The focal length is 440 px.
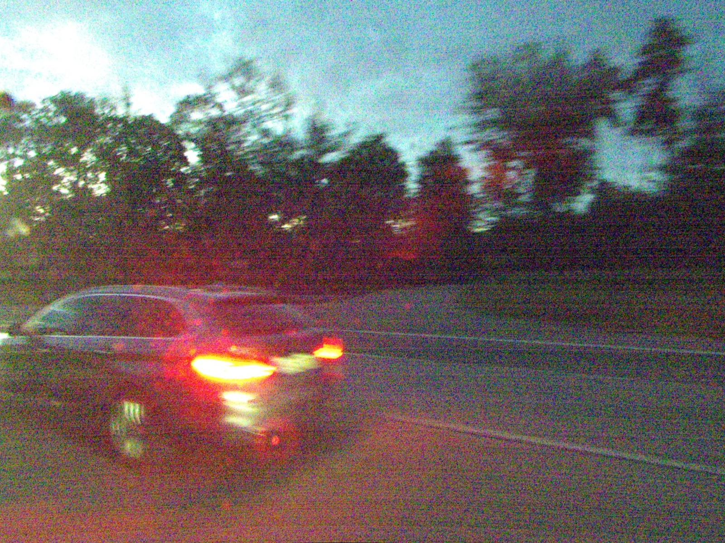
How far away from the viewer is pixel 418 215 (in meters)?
63.7

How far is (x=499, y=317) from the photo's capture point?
60.7ft

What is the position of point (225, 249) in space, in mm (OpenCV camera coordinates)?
(-13201, -2034, 42183)

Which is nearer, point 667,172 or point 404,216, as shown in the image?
point 667,172

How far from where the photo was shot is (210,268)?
139 ft

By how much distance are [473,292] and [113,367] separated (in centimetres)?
2356

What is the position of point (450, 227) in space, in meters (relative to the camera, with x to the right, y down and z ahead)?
(11.30, -5.50, 58.23)

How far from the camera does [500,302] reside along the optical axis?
20.5 meters

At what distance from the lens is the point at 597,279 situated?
30492 millimetres

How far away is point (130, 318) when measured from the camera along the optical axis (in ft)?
13.5

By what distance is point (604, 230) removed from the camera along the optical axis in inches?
2063

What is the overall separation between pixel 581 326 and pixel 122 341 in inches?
615

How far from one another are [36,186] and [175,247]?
23.0 meters

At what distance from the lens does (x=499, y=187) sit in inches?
3205

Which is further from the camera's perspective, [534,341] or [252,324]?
[534,341]

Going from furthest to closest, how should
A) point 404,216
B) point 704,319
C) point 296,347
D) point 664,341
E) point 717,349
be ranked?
point 404,216
point 704,319
point 664,341
point 717,349
point 296,347

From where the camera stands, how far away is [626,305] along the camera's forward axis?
1724 centimetres

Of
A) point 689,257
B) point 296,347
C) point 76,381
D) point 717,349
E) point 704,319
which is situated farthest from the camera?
point 689,257

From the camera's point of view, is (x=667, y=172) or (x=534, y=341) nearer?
(x=534, y=341)

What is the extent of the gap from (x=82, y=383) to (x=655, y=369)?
908cm

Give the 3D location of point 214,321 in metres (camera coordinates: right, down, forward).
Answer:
(-1.14, 0.37, 3.36)

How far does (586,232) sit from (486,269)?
52.1 ft

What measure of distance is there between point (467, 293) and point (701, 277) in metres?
14.9
